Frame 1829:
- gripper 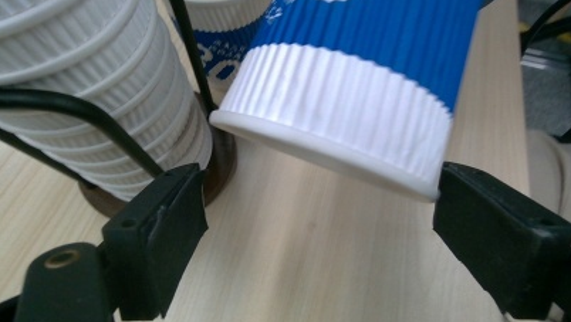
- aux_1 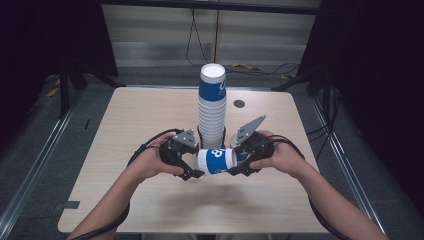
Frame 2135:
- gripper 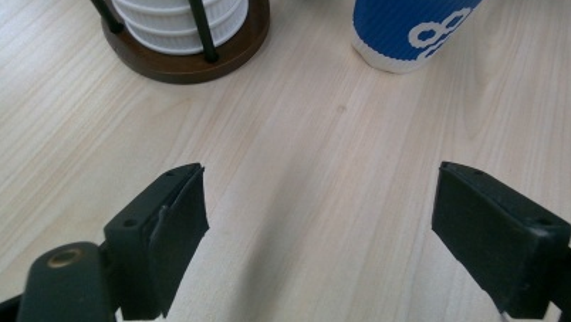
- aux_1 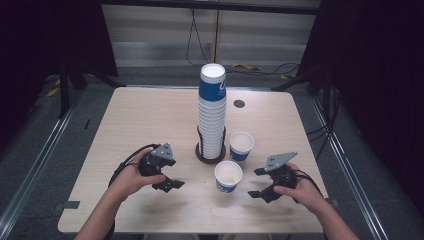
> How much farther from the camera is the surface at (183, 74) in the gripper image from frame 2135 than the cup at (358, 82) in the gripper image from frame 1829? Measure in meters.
0.103m
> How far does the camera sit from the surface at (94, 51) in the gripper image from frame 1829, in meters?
0.099m
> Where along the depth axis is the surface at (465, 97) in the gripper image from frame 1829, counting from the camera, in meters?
0.260m
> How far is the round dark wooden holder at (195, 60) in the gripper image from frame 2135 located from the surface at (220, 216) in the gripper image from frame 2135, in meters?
0.096m
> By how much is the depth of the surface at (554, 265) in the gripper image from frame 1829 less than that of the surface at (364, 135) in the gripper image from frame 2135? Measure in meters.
0.125m
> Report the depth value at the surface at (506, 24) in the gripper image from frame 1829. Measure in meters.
0.301m
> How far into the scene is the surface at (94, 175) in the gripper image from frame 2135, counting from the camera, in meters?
0.168m
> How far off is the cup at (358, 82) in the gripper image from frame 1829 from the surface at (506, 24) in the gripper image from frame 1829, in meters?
0.320m
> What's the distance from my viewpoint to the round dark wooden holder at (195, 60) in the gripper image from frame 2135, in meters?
0.187m
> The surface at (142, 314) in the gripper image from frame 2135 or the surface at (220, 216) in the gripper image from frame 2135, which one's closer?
the surface at (142, 314) in the gripper image from frame 2135
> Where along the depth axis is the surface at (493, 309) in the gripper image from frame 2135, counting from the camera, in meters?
0.151m
